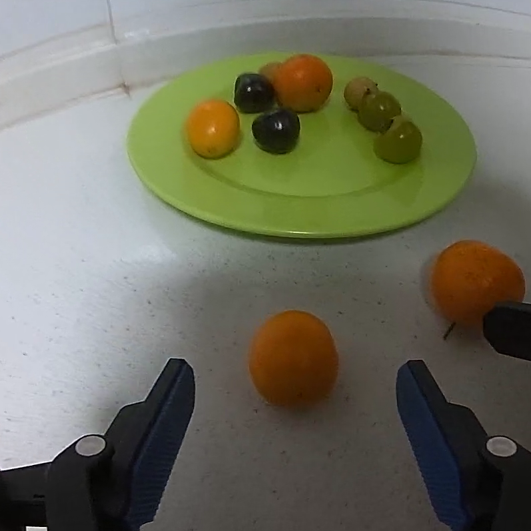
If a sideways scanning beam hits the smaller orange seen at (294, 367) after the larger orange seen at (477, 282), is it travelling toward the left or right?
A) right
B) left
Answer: B
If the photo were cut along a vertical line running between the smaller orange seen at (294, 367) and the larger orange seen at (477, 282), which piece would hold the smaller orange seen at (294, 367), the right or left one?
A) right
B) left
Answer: B
